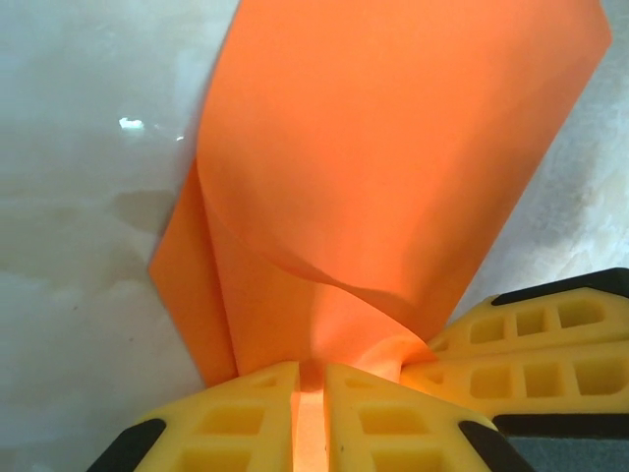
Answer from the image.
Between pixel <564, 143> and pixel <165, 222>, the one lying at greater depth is pixel <564, 143>.
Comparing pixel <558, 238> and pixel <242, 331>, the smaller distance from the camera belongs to pixel <242, 331>.
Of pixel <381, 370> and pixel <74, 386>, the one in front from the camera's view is pixel <74, 386>.
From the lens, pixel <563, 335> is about 82 mm away.
